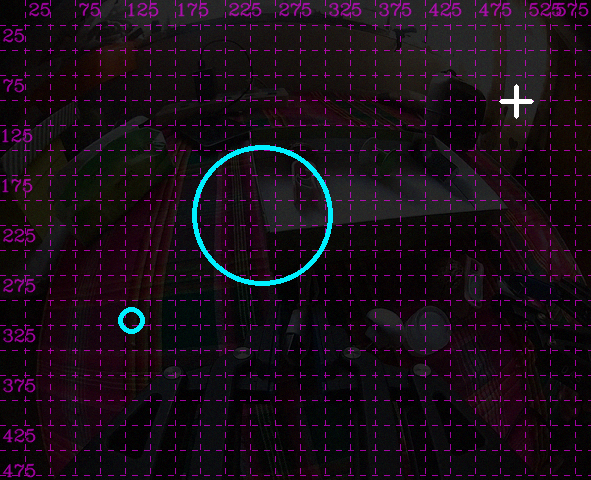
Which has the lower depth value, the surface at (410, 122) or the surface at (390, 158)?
surface at (390, 158)

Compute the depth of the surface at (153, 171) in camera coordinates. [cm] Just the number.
18.3

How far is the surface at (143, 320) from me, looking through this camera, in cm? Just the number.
11.8

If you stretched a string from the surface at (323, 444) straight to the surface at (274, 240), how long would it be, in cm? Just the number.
11.2

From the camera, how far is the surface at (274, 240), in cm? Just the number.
11.9

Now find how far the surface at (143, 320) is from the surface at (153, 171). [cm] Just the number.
14.6

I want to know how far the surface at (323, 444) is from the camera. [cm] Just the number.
8.3

